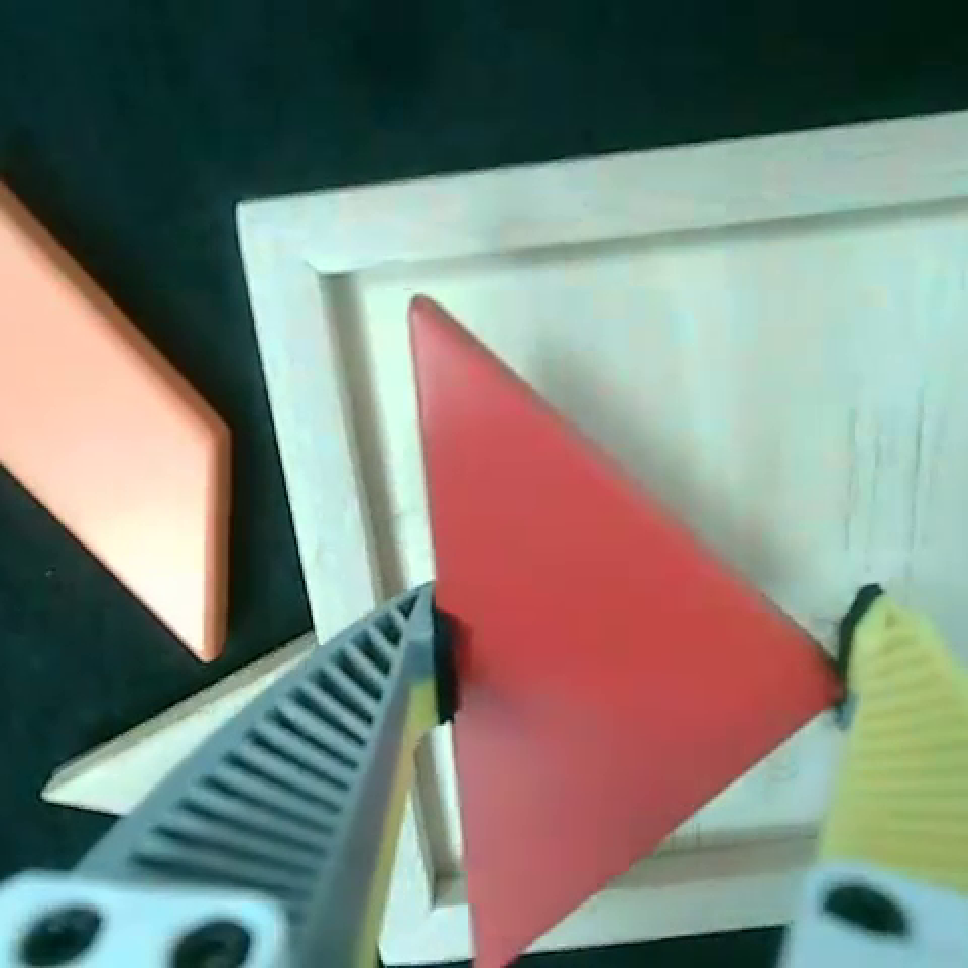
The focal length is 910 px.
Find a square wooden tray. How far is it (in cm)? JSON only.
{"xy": [694, 192], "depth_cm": 12.0}
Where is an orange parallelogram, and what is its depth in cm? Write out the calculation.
Position in the image: (91, 404)
Opposite edges: (12, 472), (151, 344)
Size in pixels = √((151 - 12)² + (472 - 344)²) = 189 px
Actual size ≈ 2.8 cm
Distance from the camera = focal length · actual size / size in pixels = 910 · 2.8 / 189 = 13.5 cm
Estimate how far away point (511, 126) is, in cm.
12.0
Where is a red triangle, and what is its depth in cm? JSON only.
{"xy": [553, 547], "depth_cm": 11.4}
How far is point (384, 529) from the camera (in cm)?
13.4
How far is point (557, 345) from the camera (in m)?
0.13
